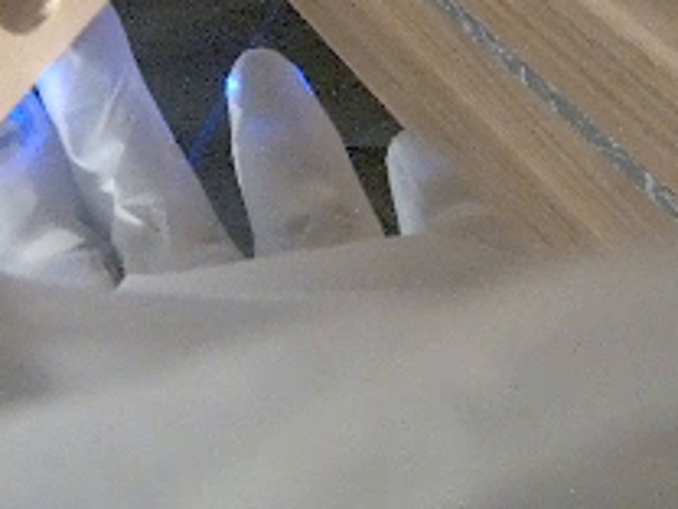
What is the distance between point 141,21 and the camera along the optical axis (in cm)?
73.6

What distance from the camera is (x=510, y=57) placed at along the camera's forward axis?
33.0 centimetres

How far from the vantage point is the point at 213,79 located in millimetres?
688

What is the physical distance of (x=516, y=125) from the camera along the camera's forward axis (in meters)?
0.382

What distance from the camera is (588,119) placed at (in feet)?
1.009

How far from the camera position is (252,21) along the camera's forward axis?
69.5 cm
